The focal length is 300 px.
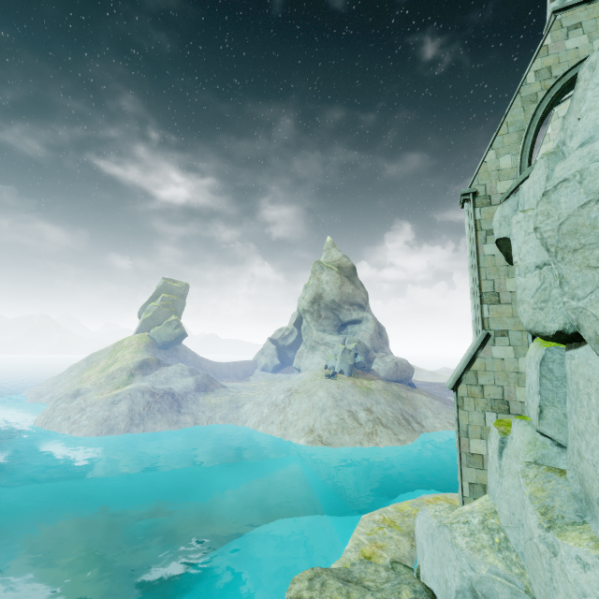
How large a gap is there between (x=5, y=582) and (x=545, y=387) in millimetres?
34488

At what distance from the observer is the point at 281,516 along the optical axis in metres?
25.8

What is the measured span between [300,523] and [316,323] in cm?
3706

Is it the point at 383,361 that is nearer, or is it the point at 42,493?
the point at 42,493

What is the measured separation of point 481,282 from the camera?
9688mm

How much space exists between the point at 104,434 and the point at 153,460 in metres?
7.46

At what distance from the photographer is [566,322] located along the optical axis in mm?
4527

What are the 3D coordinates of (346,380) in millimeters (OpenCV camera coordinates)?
(6456, 11057, 40906)

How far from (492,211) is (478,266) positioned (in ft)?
6.12

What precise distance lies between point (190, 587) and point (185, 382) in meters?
31.4

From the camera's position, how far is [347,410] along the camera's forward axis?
35719mm

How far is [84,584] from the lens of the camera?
2075 cm

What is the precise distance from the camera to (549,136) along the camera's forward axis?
13.9 meters

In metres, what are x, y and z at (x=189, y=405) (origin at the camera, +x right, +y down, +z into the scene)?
(-15.24, 14.72, 41.50)

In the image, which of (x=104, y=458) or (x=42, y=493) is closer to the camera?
(x=42, y=493)

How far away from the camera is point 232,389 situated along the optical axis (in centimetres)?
5175

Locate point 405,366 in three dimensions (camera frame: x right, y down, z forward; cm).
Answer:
(1677, 1056, 4728)

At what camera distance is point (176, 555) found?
21.2 metres

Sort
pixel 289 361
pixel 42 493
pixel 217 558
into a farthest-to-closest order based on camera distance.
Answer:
pixel 289 361 → pixel 42 493 → pixel 217 558

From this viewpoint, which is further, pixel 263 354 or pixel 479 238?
pixel 263 354

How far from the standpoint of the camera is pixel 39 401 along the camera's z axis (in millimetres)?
51062

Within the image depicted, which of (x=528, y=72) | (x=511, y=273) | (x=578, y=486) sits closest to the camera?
(x=578, y=486)

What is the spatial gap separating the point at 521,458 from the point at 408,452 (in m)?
29.3
